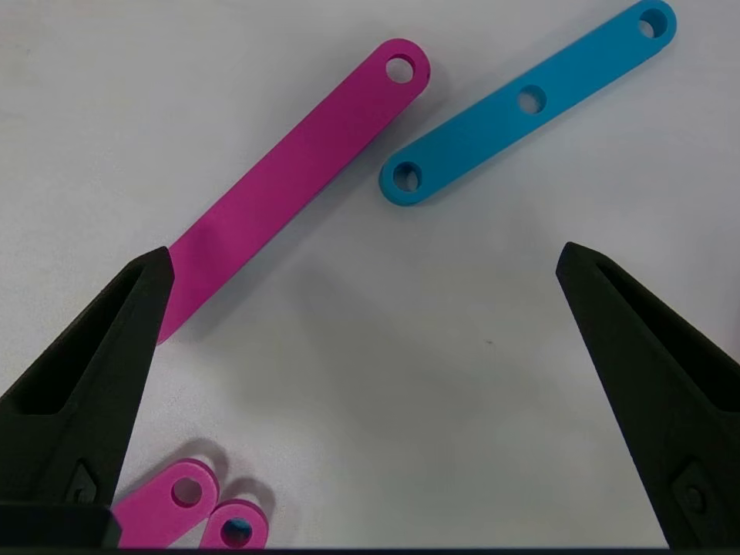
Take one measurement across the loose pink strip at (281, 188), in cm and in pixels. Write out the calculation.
Real size ~ 2.0 cm
Edge pixels: (257, 163), (301, 209)
Size in pixels = sqrt((301 - 257)**2 + (209 - 163)**2) = 64 px
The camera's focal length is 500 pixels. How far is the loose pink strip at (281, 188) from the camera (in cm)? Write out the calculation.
Distance = focal length * real size / size in pixels = 500 * 2.0 / 64 = 15.6 cm
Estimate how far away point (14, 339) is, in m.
0.17
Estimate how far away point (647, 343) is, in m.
0.09
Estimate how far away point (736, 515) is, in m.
0.07
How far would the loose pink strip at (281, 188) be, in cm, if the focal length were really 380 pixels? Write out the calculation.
Distance = focal length * real size / size in pixels = 380 * 2.0 / 64 = 11.9 cm
